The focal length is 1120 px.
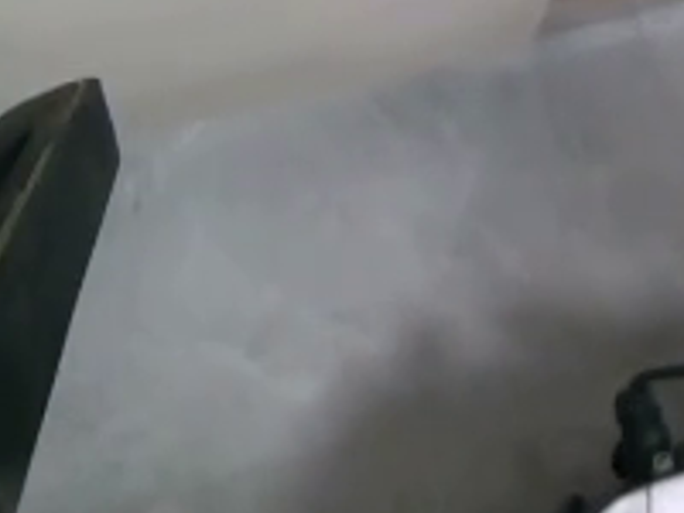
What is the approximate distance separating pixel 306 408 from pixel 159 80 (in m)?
0.253

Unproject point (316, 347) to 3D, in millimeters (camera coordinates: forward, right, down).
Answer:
(792, -17, 62)

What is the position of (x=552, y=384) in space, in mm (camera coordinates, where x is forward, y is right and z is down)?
(795, 150, 91)

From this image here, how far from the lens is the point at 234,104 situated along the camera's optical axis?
738 millimetres

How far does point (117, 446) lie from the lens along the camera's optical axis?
77.6 cm

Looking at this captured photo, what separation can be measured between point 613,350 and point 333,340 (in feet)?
0.662

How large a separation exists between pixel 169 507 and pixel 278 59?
1.015ft

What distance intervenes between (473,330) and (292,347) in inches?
5.05

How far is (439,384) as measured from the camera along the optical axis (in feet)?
2.598

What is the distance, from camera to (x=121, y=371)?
0.782m

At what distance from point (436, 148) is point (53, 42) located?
1.035 ft

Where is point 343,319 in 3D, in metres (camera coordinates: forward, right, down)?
(0.796, 0.002, 0.043)

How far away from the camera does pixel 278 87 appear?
0.730 metres

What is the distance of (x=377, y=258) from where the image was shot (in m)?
0.802

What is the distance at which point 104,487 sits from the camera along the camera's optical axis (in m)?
0.773

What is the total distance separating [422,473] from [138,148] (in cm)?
30.2

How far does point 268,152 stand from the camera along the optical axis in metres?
0.809

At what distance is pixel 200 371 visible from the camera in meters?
0.786
